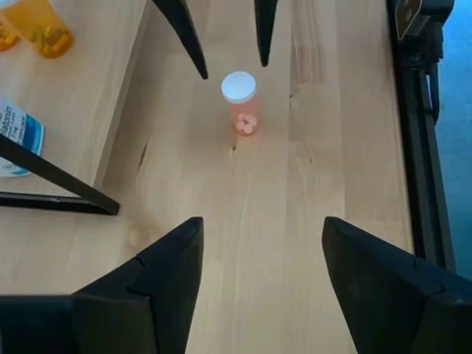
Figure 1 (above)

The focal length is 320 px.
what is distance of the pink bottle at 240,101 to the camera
Around 24.5 cm.
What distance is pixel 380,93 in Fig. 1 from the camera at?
Around 29.9 cm.
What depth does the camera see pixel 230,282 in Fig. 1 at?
Around 25.2 cm.
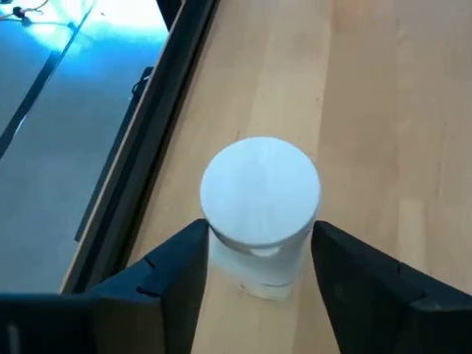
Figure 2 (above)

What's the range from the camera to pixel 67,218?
Around 116.8 cm.
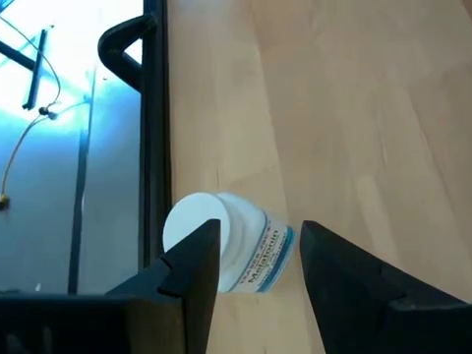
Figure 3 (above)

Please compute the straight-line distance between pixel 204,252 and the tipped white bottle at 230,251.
Around 7.0 cm.
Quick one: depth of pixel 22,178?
Around 199.0 cm.
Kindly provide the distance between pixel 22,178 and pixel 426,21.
Around 231.9 cm.
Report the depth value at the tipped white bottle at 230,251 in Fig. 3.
Around 14.6 cm.
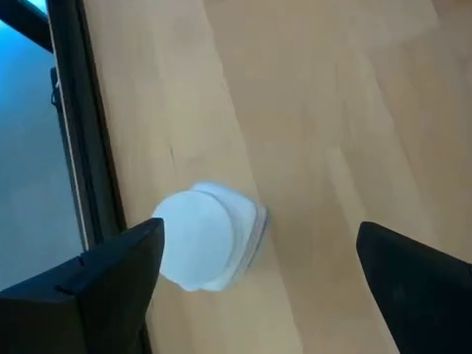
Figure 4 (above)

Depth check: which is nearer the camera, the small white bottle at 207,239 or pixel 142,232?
Pixel 142,232.
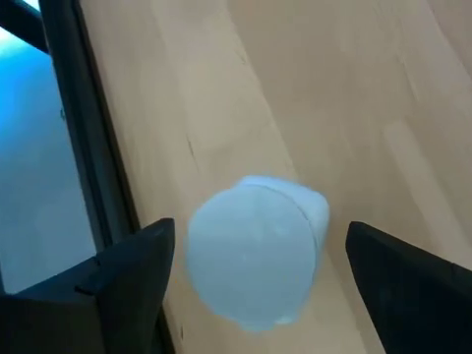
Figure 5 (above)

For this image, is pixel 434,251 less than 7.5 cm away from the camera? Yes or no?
No.
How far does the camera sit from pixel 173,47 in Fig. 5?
Around 19.8 cm.
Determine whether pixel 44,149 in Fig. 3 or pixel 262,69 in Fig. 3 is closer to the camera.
Pixel 262,69 in Fig. 3.
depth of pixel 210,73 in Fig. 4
Around 22.6 cm.
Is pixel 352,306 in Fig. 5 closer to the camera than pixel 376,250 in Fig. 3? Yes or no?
Yes.
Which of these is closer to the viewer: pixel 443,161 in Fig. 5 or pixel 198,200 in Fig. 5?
Pixel 443,161 in Fig. 5.
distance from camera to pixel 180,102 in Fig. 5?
Around 19.1 cm.
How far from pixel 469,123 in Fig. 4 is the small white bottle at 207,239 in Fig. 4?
Around 16.6 cm.
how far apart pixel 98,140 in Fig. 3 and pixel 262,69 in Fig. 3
Around 166.5 cm.
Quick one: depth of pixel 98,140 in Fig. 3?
Around 173.3 cm.
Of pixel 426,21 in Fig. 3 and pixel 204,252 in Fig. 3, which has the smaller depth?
Pixel 204,252 in Fig. 3.
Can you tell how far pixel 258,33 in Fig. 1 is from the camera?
Around 23.4 cm.
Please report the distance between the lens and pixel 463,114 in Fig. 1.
Around 113.9 cm.
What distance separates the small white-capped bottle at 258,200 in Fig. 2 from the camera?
Around 9.6 cm.
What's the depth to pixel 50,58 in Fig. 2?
Around 162.7 cm.
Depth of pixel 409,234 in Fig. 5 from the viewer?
Around 14.8 cm.
